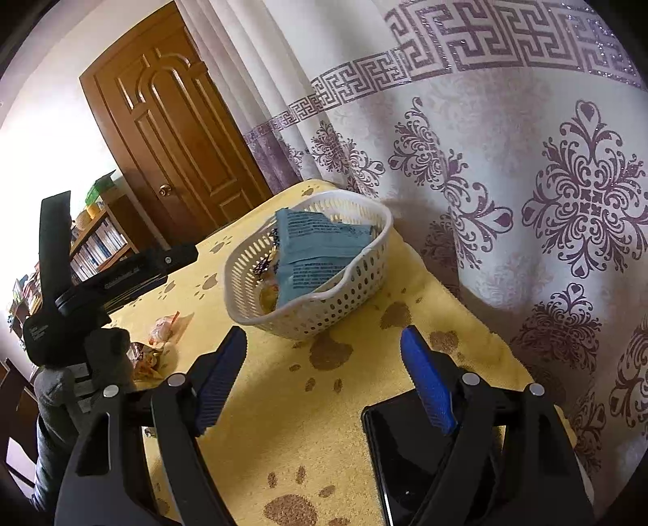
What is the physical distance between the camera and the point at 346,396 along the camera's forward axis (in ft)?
0.567

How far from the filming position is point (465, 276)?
0.635 feet

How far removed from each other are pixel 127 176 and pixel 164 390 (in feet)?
5.415

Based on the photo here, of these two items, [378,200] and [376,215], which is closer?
[376,215]

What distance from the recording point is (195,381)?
7.4 centimetres

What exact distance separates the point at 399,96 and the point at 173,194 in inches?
56.20

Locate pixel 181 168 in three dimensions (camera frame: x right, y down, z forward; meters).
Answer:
(-0.816, -0.558, 1.202)

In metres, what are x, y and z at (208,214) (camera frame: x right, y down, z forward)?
(-0.688, -0.306, 1.380)

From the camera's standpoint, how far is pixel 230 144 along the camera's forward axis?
48.19 inches

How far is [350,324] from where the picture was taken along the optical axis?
0.226m

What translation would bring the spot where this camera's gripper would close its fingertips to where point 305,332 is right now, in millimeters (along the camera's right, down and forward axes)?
(-15, 22, 81)

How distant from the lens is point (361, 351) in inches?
7.79

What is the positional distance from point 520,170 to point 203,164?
1.476 meters

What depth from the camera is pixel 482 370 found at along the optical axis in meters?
0.126

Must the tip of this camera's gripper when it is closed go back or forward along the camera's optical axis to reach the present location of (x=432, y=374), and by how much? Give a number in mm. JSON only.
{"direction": "back", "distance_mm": 50}

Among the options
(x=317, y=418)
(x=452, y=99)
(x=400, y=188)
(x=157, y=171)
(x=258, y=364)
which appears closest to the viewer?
(x=452, y=99)

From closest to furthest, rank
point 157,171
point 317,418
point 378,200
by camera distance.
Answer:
point 317,418, point 378,200, point 157,171

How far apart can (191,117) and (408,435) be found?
1.553 m

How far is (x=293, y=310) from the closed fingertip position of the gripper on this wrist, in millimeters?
45

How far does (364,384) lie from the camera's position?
17.3 centimetres

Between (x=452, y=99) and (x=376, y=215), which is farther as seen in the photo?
(x=376, y=215)

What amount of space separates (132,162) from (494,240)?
167.9cm

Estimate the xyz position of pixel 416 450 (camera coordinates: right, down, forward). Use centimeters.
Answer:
(5.8, 11.2, 11.1)

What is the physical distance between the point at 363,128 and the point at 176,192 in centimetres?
136.8

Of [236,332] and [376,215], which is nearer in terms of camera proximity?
[236,332]

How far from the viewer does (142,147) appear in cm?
105.9

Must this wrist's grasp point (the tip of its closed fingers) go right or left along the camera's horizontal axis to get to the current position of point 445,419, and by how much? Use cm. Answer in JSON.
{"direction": "right", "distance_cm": 3.9}
